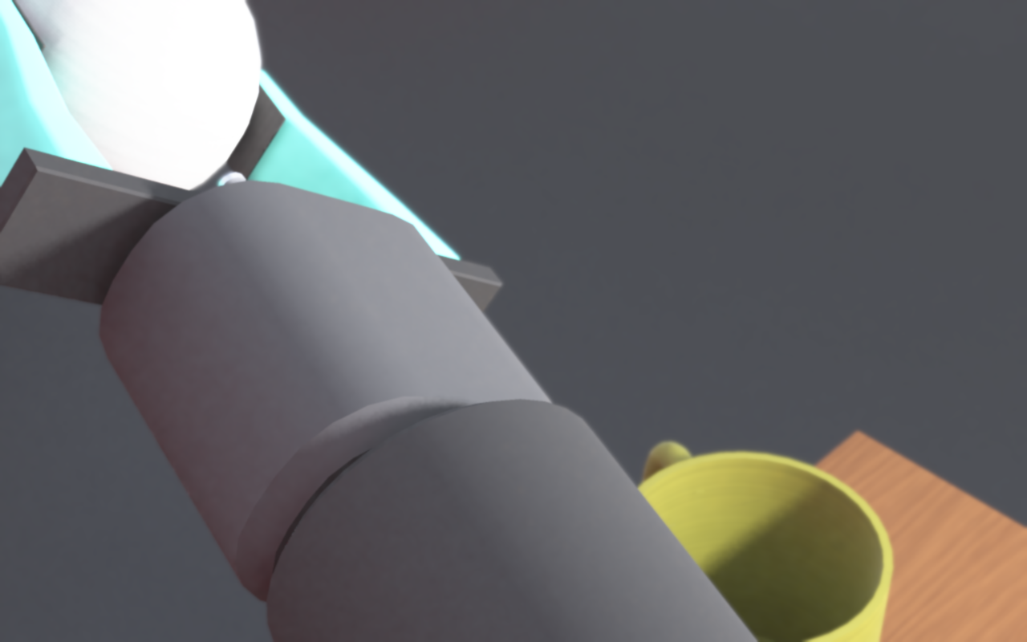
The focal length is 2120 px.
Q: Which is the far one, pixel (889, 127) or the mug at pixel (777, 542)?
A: pixel (889, 127)
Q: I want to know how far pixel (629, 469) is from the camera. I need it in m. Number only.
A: 1.77
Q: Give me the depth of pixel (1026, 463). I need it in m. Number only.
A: 1.79
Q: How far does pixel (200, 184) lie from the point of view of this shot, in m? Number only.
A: 2.07
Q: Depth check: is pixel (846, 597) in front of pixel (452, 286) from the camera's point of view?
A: nope
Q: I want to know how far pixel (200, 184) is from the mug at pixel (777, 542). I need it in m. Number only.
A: 1.39
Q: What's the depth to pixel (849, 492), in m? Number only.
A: 0.72
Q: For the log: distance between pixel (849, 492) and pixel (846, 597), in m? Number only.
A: 0.04
